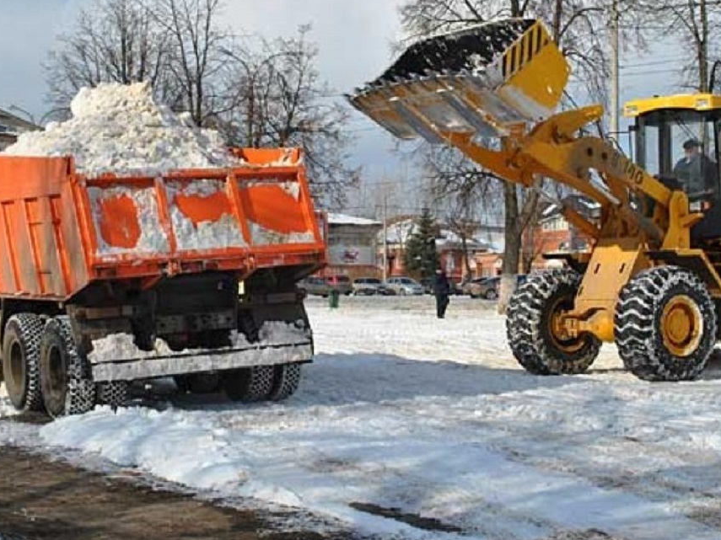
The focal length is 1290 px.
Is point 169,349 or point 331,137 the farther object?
point 331,137

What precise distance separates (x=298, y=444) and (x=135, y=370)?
2.35m

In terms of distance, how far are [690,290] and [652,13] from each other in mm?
17683

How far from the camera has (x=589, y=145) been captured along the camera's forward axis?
14047mm

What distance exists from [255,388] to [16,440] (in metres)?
2.74

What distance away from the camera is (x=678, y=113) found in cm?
1541

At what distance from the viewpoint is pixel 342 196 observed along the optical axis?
132 ft

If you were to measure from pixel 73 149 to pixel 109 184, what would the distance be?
0.81m

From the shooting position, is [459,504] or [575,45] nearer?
[459,504]

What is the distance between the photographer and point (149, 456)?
30.5ft

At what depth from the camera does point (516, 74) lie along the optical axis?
41.5 feet

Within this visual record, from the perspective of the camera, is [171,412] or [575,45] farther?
[575,45]

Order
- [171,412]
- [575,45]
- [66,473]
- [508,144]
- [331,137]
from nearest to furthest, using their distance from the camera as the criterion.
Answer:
1. [66,473]
2. [171,412]
3. [508,144]
4. [575,45]
5. [331,137]

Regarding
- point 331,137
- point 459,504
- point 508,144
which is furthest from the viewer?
point 331,137

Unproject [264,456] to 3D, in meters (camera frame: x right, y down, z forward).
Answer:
(-0.68, 1.32, 9.15)

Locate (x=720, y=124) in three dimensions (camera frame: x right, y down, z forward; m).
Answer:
(4.26, -1.73, 15.31)

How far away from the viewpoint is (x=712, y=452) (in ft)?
30.0

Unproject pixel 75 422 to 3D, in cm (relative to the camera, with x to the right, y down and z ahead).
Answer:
(-240, 128, 1086)

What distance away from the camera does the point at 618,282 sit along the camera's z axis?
1458cm

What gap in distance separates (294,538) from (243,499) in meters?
1.11

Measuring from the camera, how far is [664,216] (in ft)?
48.5

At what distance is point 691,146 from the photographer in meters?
15.3

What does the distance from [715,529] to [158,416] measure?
217 inches
